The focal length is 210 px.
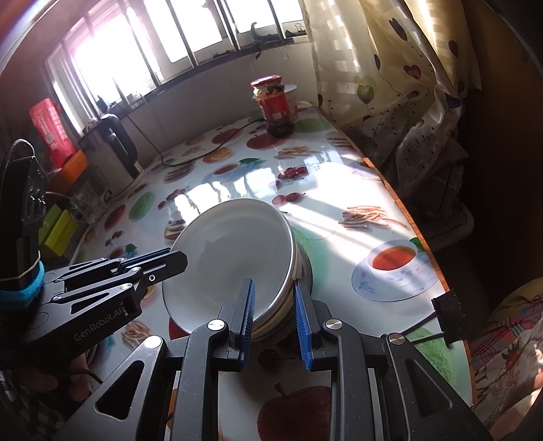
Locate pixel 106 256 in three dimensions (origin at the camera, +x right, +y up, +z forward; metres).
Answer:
(-0.355, -0.058, 0.345)

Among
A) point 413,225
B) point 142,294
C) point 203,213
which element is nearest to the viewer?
point 142,294

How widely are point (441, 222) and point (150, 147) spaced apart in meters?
1.03

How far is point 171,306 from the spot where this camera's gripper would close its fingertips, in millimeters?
81

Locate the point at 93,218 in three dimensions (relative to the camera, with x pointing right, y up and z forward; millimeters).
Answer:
(-536, 35, 461)

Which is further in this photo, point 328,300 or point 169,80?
point 169,80

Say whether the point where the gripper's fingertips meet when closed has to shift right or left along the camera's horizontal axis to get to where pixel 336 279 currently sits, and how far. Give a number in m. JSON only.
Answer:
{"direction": "right", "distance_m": 0.064}

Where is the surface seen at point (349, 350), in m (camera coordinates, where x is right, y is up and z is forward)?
(0.028, -0.043, 0.061)

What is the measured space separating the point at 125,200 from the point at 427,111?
0.84 metres

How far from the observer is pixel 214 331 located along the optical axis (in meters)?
0.07

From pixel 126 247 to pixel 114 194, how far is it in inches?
11.44

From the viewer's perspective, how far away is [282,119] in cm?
40.0

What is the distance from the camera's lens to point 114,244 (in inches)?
14.22

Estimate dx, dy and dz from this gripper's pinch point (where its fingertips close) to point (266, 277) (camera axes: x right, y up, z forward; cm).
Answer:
(-0.5, 0.0, 2.5)

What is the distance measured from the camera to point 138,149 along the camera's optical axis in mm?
616

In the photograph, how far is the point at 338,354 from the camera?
0.202 feet

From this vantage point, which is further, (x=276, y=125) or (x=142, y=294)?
(x=276, y=125)

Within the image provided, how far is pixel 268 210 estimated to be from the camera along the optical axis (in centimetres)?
15.6

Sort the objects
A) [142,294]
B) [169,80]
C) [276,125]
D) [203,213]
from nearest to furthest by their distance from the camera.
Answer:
[142,294], [203,213], [276,125], [169,80]

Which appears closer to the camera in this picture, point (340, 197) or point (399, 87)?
point (340, 197)

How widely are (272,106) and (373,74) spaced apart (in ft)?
0.85

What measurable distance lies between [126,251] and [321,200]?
1.187ft

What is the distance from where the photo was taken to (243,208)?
0.553ft

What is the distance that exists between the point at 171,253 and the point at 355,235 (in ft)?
0.62

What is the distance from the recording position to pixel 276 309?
11.5cm

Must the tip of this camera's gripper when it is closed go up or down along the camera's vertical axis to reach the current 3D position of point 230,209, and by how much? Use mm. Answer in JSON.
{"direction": "up", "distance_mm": 53}

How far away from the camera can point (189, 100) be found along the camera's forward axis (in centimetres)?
54.2
